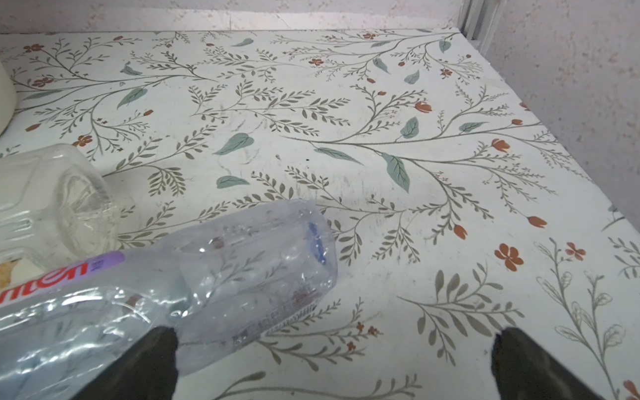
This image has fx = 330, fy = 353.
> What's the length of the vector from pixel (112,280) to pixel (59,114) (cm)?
22
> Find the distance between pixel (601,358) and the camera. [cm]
17
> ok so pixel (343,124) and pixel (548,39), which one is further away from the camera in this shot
pixel (548,39)
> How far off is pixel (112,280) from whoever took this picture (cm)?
14
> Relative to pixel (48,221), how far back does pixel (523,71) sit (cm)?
23
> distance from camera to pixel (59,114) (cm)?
29
